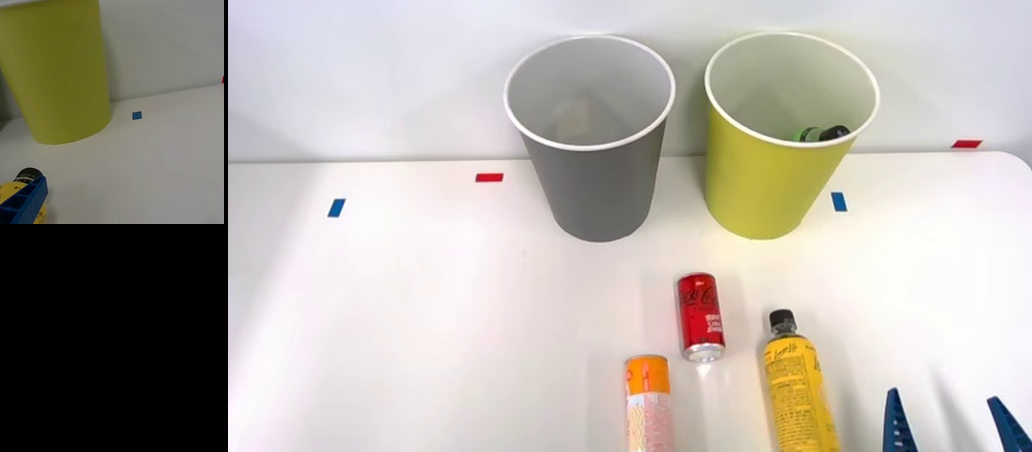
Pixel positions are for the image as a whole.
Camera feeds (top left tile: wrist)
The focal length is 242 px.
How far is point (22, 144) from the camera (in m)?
0.444
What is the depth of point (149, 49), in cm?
54.4
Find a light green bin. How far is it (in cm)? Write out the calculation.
Location: (54, 75)
Endpoints: (3, 76), (105, 65)
Size in pixels = sqrt((105 - 3)^2 + (76 - 65)^2) = 103 px
True size ≈ 17.2 cm
Distance = focal length * true size / size in pixels = 242 * 17.2 / 103 = 40.4 cm
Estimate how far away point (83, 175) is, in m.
0.328
